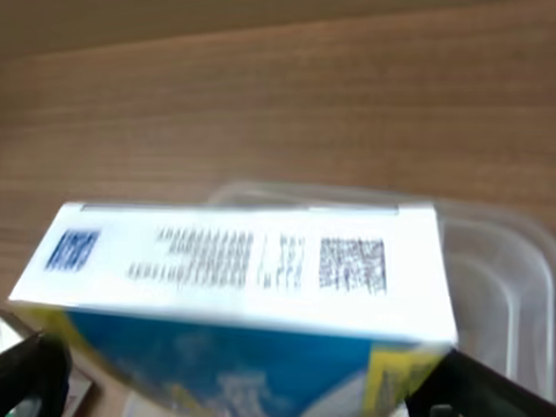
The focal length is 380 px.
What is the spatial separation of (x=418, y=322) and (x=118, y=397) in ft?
0.82

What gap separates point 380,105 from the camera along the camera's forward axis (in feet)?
0.94

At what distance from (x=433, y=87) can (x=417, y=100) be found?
1.5cm

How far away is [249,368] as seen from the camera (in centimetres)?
7.2

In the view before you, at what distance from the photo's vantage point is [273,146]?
0.969ft

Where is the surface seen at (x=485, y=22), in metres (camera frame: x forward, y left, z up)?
(0.291, -0.153, 0.138)

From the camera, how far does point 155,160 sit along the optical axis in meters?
0.32

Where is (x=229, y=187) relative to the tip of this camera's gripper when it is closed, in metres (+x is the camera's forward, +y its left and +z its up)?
(0.196, 0.029, 0.051)

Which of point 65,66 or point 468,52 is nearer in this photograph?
point 468,52

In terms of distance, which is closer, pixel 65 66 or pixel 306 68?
pixel 306 68

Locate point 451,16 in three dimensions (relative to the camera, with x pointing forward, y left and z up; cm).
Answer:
(30.2, -13.3, 14.9)

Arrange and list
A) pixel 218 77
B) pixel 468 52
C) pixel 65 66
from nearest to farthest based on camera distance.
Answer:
pixel 468 52 → pixel 218 77 → pixel 65 66

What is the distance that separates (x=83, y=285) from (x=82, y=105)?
0.39 metres

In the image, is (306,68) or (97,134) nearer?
(306,68)

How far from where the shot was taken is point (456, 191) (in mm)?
243

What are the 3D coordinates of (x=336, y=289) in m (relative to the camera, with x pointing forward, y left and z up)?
(0.061, -0.009, -0.013)

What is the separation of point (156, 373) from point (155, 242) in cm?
3.3

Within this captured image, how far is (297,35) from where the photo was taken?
0.34 metres

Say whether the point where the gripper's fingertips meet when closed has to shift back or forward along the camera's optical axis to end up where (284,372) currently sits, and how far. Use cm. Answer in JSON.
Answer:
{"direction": "back", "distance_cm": 2.3}

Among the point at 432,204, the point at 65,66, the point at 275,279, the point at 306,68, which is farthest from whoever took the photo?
the point at 65,66

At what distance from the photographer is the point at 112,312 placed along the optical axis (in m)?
0.06

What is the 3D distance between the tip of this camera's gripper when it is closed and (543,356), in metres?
0.18

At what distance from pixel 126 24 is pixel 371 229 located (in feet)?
1.38

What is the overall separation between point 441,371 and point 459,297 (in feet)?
0.51

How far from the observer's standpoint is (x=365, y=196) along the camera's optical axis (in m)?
0.26

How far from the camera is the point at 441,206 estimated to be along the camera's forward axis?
0.24 m

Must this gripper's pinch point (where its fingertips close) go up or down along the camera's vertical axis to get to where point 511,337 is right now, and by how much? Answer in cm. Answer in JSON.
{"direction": "down", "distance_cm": 3.2}
